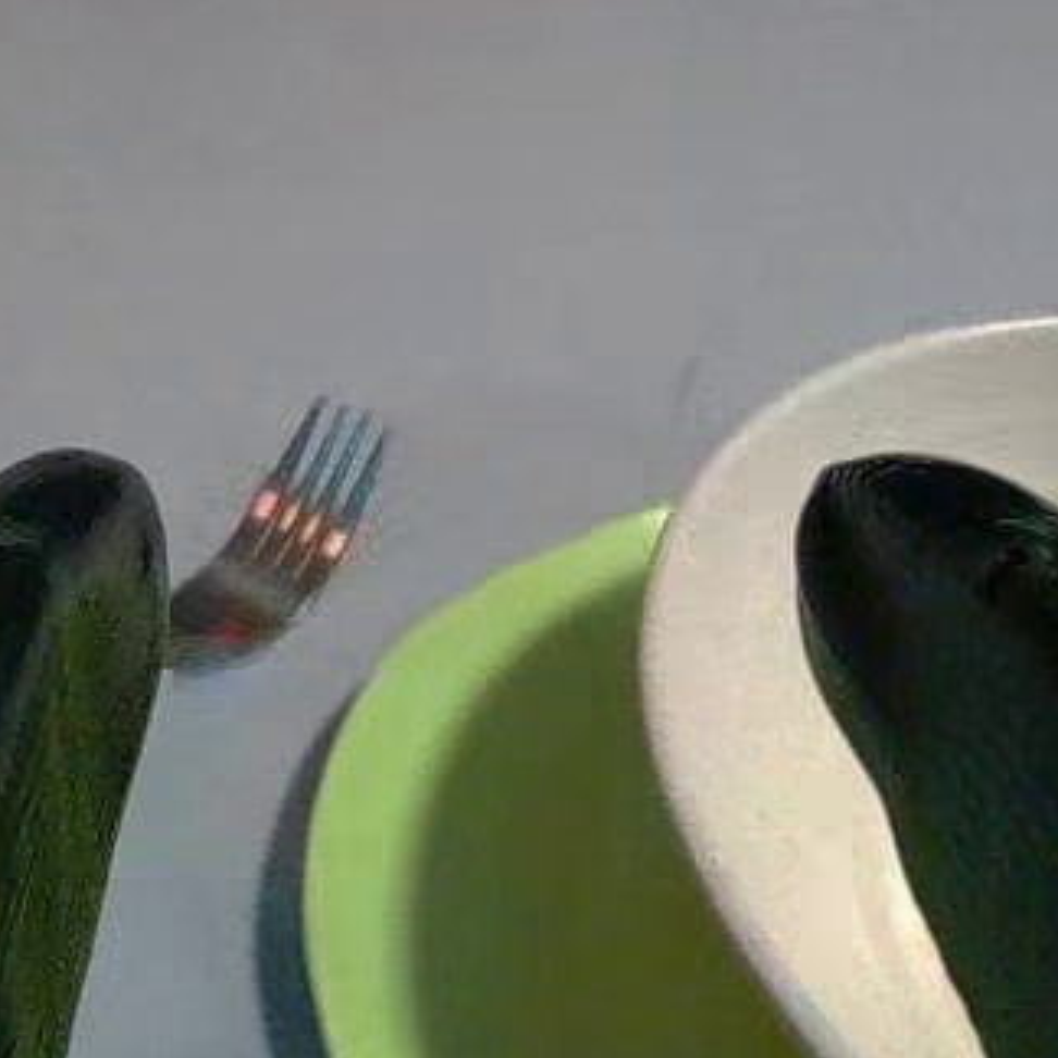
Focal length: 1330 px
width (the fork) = 0.9 inches
